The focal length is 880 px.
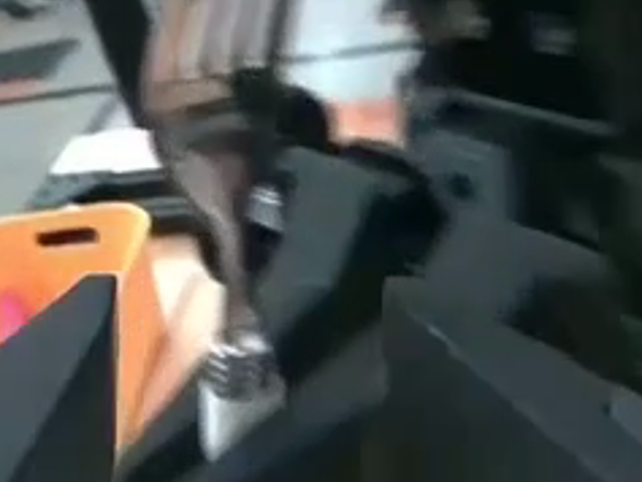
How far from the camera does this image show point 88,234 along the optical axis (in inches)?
22.07

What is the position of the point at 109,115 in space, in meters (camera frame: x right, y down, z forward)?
(-0.741, -0.441, 2.989)

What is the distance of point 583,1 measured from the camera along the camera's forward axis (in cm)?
15.1

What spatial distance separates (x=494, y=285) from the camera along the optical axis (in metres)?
0.153

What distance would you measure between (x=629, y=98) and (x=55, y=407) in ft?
0.417

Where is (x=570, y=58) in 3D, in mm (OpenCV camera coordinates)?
(44, -33, 163)

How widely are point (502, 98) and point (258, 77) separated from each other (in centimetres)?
6.3

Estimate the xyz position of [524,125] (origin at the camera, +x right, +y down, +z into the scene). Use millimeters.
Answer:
(39, -23, 181)

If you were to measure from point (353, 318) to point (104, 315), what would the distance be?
89mm

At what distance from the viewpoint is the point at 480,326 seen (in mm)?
94

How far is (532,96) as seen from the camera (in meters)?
0.178

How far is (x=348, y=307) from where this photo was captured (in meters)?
0.172

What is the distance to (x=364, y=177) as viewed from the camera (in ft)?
0.588

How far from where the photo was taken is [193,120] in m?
0.139

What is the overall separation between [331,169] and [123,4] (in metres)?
1.797

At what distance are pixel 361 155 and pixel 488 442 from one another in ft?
0.409

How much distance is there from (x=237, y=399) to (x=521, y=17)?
0.085m

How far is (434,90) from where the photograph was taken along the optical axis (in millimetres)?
196
